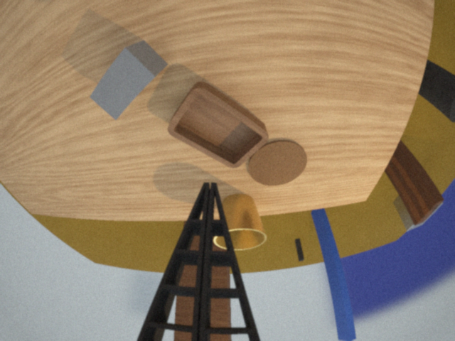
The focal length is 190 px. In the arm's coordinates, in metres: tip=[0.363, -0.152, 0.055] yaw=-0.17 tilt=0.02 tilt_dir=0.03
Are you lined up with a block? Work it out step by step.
Block: at (127, 77)
Spot straight below the gripper: (216, 98)
Error right in the image ≈ -0.078 m
Error up in the image ≈ 0.045 m
Image right, in the arm's axes = (cos(yaw), sin(yaw)) = (cos(-0.17), sin(-0.17)) = (0.986, -0.169)
Image up, in the arm's axes = (-sin(yaw), cos(yaw)) = (0.169, 0.986)
Move = error right * image right + error up * image up = -0.078 * (0.986, -0.169) + 0.045 * (0.169, 0.986) = (-0.069, 0.058) m
Goal = tip + move = (0.363, -0.152) + (-0.069, 0.058) = (0.294, -0.094) m
Distance to move = sqrt((-0.069)^2 + 0.058^2) = 0.090 m
Lined up (within 0.02 m)? 0.090 >= 0.02, so no
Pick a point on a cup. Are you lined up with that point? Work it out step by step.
Cup: at (242, 219)
Spot straight below the gripper: (216, 98)
Error right in the image ≈ 0.033 m
Error up in the image ≈ -0.165 m
Image right, in the arm's axes = (cos(yaw), sin(yaw)) = (cos(-0.17), sin(-0.17)) = (0.986, -0.169)
Image up, in the arm's axes = (-sin(yaw), cos(yaw)) = (0.169, 0.986)
Move = error right * image right + error up * image up = 0.033 * (0.986, -0.169) + (-0.165) * (0.169, 0.986) = (0.005, -0.168) m
Goal = tip + move = (0.363, -0.152) + (0.005, -0.168) = (0.368, -0.320) m
Distance to move = sqrt(0.005^2 + (-0.168)^2) = 0.168 m
Lined up (within 0.02 m)? 0.168 >= 0.02, so no
